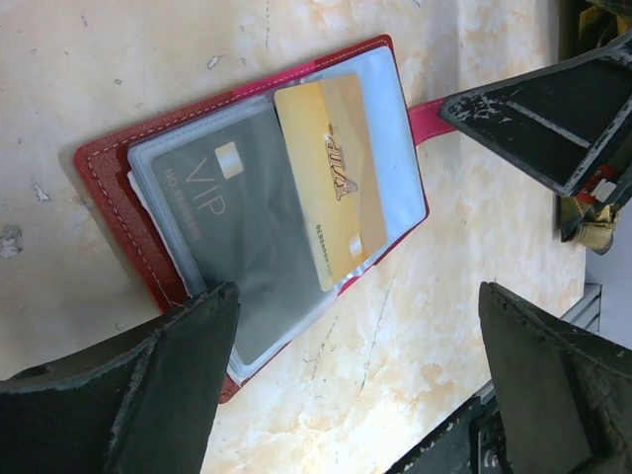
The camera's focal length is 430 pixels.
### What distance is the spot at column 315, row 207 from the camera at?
17.9 cm

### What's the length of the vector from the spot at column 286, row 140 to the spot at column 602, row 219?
40.7 cm

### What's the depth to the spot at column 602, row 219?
42.4 cm

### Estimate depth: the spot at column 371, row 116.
20.2 cm

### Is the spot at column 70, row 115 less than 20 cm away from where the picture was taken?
Yep

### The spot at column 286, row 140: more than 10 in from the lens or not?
Nope

